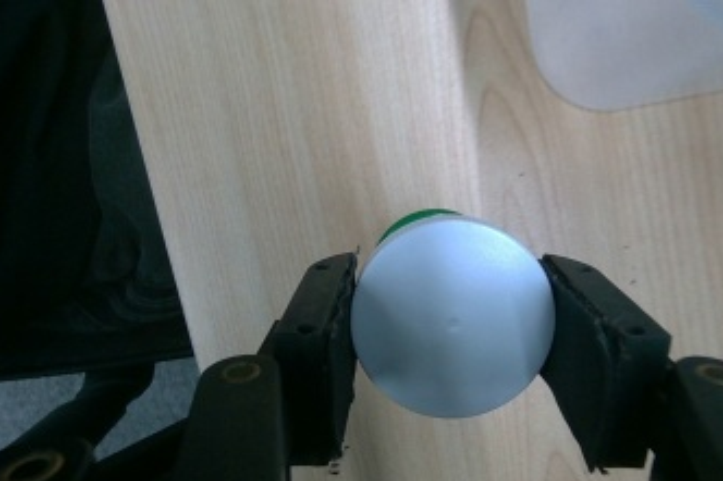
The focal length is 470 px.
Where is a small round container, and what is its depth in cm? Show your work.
Position in the image: (454, 303)
Opposite edges: (407, 407), (497, 228)
Span in pixels = sqrt((497 - 407)**2 + (407 - 228)**2) = 200 px
Real span ~ 3.9 cm
Depth = focal length * real span / span in pixels = 470 * 3.9 / 200 = 9.2 cm
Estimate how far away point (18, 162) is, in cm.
23.7
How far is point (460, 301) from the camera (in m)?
0.090
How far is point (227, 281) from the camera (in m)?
0.183
